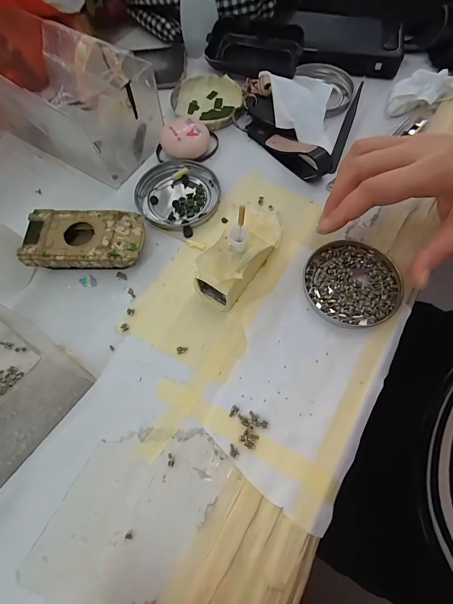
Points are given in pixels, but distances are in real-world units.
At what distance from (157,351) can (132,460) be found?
7.8cm

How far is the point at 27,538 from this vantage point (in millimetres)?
196

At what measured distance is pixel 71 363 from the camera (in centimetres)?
23.7

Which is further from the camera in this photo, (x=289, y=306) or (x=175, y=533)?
(x=289, y=306)

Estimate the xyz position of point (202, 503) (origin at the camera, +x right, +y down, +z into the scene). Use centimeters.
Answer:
(-1.5, 13.5, 19.9)

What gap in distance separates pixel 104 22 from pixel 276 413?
20.97 inches

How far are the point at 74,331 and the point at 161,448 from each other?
0.381 feet

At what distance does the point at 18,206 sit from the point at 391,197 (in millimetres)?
335

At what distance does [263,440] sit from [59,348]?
0.172 m

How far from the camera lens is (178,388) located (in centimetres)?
22.9

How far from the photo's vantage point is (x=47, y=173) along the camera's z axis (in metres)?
0.322

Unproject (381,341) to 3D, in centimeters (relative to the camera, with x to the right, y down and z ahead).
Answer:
(12.1, 3.1, 23.0)

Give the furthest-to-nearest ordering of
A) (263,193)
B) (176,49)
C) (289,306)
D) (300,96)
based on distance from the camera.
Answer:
(176,49) > (300,96) > (263,193) > (289,306)

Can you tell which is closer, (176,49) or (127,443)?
(127,443)

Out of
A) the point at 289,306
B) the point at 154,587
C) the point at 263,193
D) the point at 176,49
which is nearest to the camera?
the point at 154,587

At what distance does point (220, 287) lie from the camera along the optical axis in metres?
0.224

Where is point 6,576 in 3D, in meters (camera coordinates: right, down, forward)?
(-0.136, 0.171, 0.188)

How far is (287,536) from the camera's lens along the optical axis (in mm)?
183

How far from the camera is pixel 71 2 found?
1.088ft

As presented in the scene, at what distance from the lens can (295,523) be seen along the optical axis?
18.7 centimetres

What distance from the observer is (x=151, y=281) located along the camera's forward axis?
0.878 ft

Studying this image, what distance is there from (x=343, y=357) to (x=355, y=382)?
20 mm

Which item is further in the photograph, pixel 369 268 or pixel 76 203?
pixel 76 203
